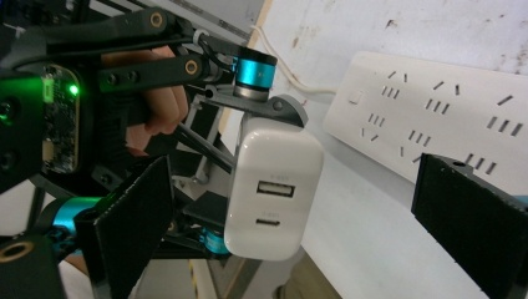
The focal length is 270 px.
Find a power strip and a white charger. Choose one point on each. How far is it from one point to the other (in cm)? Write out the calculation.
Power strip: pixel (415, 106), depth ~ 20.6 cm
White charger: pixel (279, 156), depth ~ 7.3 cm
Difference in the image plane ~ 11.7 cm
Depth difference = 20.6 - 7.3 = 13.3 cm
Straight-line distance = sqrt(difference in the image plane**2 + depth difference**2) = sqrt(11.7**2 + 13.3**2) = 17.7 cm
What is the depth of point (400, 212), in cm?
22.7
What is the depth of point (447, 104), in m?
0.187
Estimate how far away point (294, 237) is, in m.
0.080
